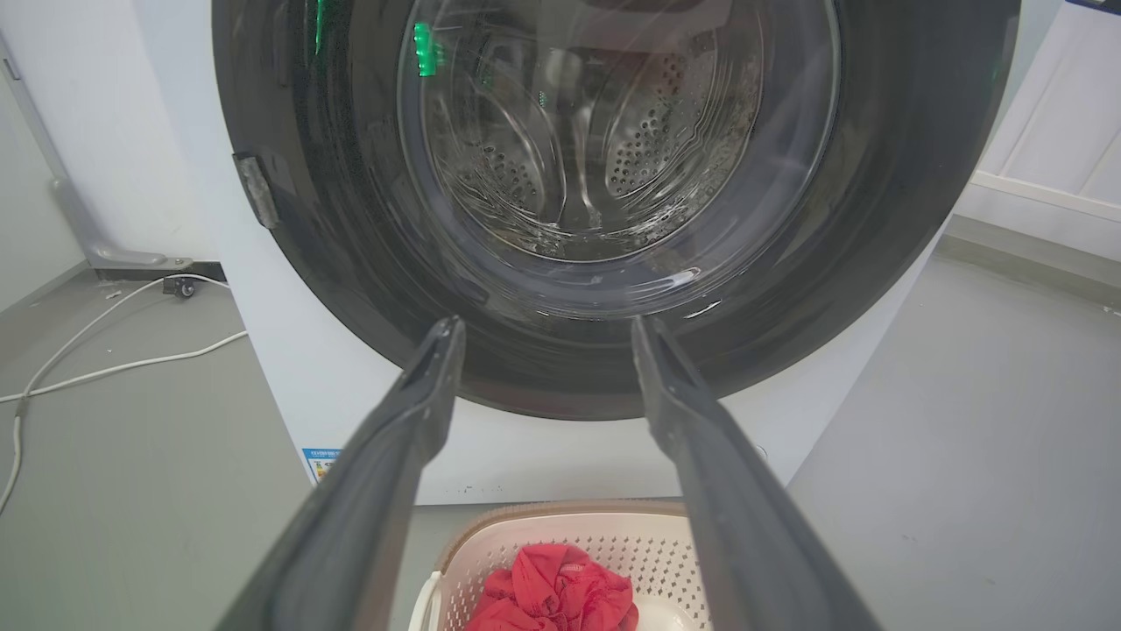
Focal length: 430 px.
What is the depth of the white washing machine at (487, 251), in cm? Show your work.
Actual span ~ 54.6 cm
Edge pixels: (221, 251), (929, 251)
Span in pixels = 929 - 221 = 708 px
Depth = focal length * actual span / span in pixels = 430 * 54.6 / 708 = 33.2 cm
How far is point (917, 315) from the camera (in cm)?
104.1
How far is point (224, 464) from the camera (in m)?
0.613
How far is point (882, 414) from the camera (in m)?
0.766
